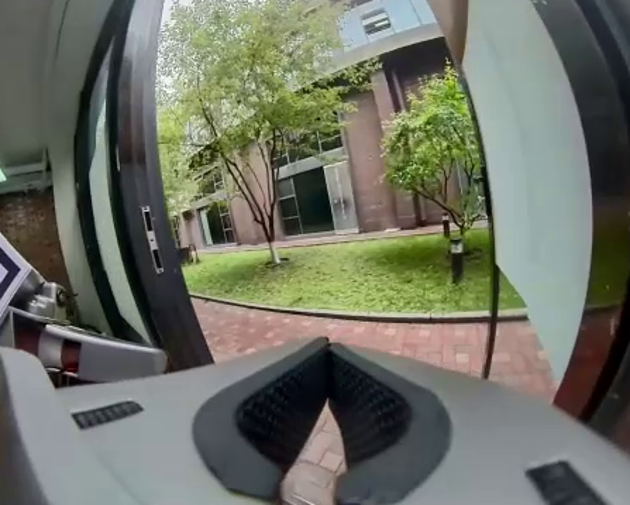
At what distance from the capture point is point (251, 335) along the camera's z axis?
7.148ft

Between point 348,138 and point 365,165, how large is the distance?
110.1cm

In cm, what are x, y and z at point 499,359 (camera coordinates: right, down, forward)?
(118.5, 71.8, 103.2)

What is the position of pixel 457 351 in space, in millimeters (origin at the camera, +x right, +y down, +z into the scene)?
(989, 716, 1250)

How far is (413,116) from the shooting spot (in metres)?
2.706

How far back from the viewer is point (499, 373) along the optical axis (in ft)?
3.081

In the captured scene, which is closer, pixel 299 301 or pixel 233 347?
pixel 233 347

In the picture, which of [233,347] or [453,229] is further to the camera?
[453,229]

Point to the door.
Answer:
(527, 203)

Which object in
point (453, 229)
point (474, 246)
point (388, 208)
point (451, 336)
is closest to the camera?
point (451, 336)

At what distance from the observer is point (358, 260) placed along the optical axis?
3954 mm

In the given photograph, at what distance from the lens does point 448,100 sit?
2067 millimetres

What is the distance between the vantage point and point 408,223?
613.8 centimetres

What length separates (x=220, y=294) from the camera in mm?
3631

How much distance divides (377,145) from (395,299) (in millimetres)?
5673

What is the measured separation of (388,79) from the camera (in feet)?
16.349

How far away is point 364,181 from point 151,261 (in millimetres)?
7002

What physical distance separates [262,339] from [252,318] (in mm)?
586
